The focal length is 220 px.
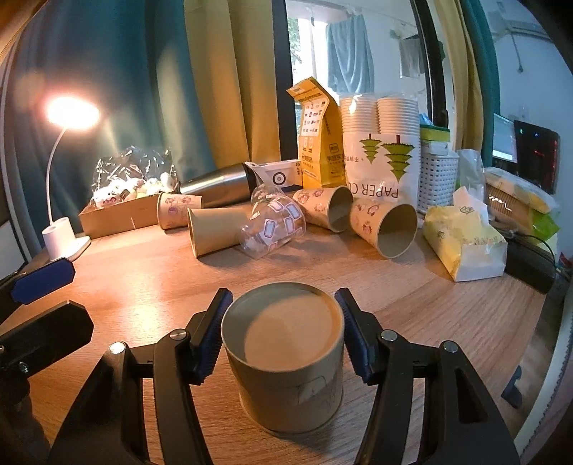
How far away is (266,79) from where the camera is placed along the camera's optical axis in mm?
414

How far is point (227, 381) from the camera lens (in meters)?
0.135

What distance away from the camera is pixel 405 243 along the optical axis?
0.263 meters

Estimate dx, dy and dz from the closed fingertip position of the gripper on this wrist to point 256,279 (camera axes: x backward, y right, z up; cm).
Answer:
(-11.8, -3.2, -1.4)

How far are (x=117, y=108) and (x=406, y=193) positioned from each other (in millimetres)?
654

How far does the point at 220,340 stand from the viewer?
0.296 ft

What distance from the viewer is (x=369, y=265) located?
25.0cm

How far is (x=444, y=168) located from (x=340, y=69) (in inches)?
56.14

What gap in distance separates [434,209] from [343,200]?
0.462 ft

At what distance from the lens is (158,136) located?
46.6 centimetres

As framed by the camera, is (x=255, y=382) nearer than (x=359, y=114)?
Yes

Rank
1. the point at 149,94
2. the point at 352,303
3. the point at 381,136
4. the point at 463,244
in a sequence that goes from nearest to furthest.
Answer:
the point at 352,303 < the point at 463,244 < the point at 381,136 < the point at 149,94

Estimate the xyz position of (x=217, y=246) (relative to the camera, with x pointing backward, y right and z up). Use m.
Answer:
(-0.293, -0.090, -0.017)

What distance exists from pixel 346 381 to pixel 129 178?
1.777 ft

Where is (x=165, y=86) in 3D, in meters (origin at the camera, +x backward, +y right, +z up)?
(-0.353, -0.259, 0.326)

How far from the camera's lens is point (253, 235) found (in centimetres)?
28.0

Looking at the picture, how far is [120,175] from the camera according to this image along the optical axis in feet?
1.312

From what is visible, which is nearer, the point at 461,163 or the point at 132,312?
the point at 132,312

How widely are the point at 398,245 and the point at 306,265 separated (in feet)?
0.416

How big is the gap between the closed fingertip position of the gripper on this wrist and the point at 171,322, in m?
0.137

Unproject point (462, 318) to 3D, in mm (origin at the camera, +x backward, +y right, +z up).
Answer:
(-150, 174, -81)

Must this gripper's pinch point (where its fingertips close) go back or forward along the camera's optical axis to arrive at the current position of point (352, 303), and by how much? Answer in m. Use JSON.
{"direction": "back", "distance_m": 0.030}

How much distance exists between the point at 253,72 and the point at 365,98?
260 mm

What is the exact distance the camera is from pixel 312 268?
0.258 meters

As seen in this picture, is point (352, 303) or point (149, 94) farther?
point (149, 94)

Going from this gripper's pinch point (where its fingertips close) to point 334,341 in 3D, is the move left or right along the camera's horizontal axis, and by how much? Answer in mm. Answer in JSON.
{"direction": "right", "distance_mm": 19}

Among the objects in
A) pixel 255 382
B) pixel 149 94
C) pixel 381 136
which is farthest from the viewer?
pixel 149 94
